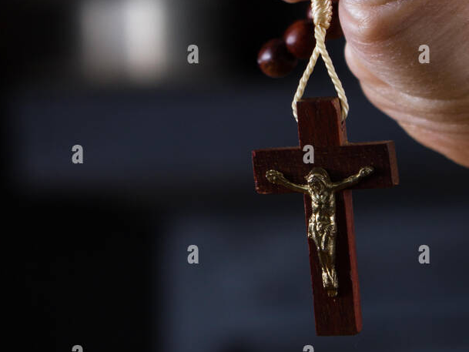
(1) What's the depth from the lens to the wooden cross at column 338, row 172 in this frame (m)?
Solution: That's 0.235 metres.
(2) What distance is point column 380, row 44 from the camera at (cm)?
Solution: Maybe 23.5 centimetres.
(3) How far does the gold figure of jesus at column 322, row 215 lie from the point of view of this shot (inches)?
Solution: The camera is 9.2 inches from the gold figure of jesus at column 322, row 215.
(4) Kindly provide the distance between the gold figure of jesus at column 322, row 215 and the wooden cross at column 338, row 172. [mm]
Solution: Close to 8 millimetres.
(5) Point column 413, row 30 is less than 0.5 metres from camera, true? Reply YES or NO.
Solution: YES
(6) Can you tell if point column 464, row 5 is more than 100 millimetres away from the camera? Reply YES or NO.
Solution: YES
